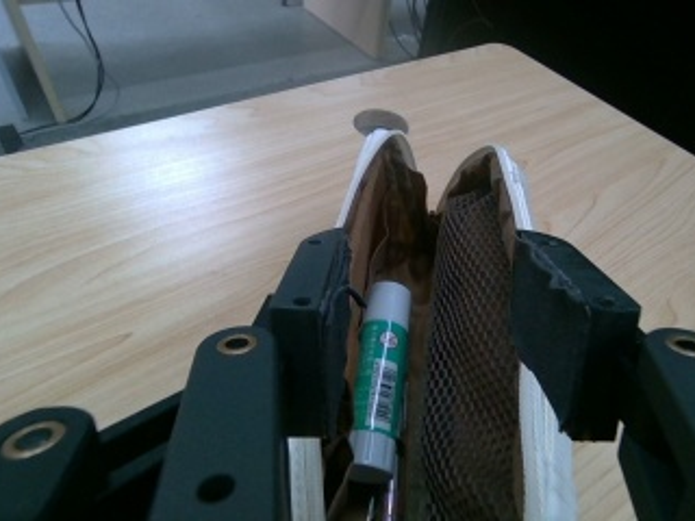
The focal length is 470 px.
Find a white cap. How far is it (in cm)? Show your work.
Pixel: (372, 446)
Edge pixels: (370, 483), (373, 433)
Apparent span = √((373 − 370)² + (483 − 433)²) = 50 px
Real span ≈ 2.0 cm
Distance from the camera = focal length × real span ÷ apparent span = 470 × 2.0 ÷ 50 = 18.8 cm
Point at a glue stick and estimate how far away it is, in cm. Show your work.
Pixel: (376, 396)
Edge pixels: (371, 483), (389, 282)
Apparent span = √((389 − 371)² + (483 − 282)²) = 202 px
Real span ≈ 9.7 cm
Distance from the camera = focal length × real span ÷ apparent span = 470 × 9.7 ÷ 202 = 22.6 cm
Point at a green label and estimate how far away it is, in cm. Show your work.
Pixel: (383, 352)
Edge pixels: (357, 377), (403, 380)
Apparent span = √((403 − 357)² + (380 − 377)²) = 46 px
Real span ≈ 2.1 cm
Distance from the camera = focal length × real span ÷ apparent span = 470 × 2.1 ÷ 46 = 21.5 cm
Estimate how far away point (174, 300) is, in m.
0.27
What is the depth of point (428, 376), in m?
0.19
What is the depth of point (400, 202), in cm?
26.9
